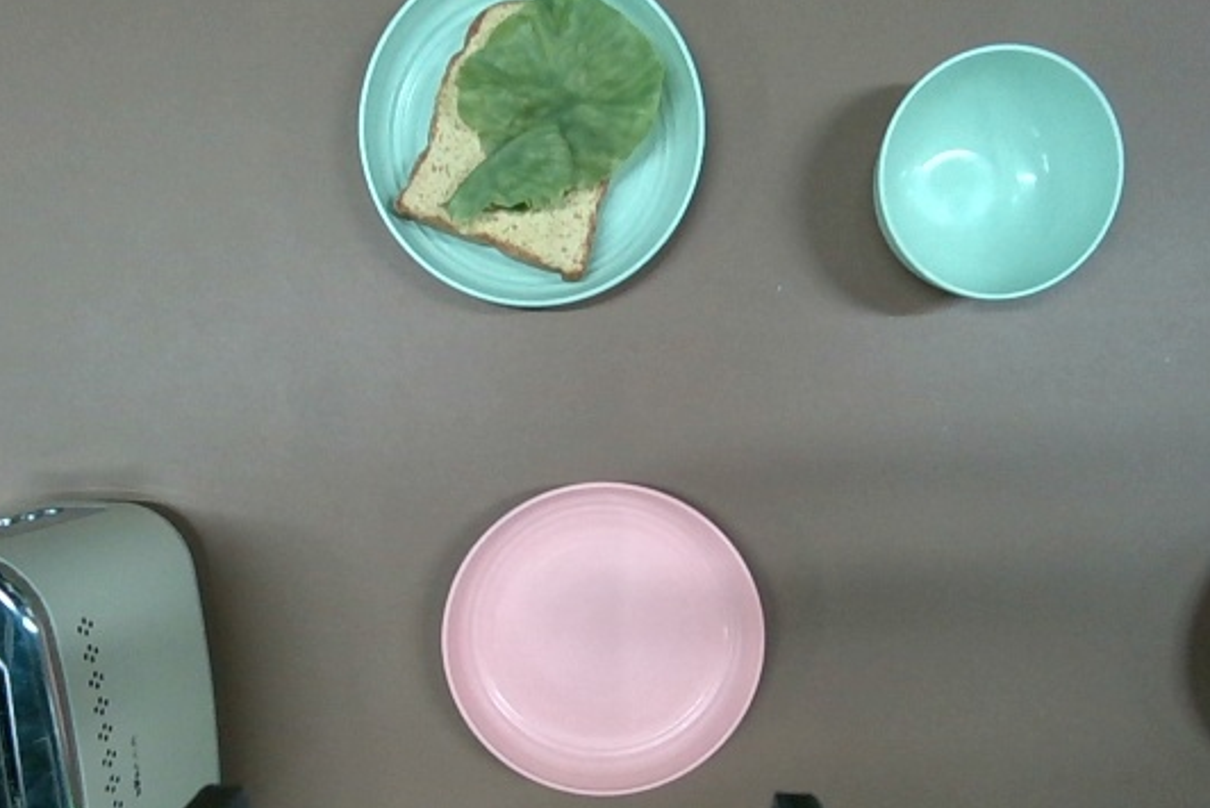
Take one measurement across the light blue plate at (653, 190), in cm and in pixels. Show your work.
Actual size ≈ 19.6 cm
Opposite edges: (360, 129), (703, 129)
Apparent size = 703 - 360 = 343 px
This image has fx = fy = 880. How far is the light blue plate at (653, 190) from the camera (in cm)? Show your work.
Distance from the camera = focal length · actual size / apparent size = 880 · 19.6 / 343 = 50.3 cm
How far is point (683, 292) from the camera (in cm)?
53.5
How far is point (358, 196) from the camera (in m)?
0.53
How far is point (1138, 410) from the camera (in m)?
0.55
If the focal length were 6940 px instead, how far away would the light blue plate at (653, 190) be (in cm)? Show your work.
Distance from the camera = focal length · actual size / apparent size = 6940 · 19.6 / 343 = 396.6 cm
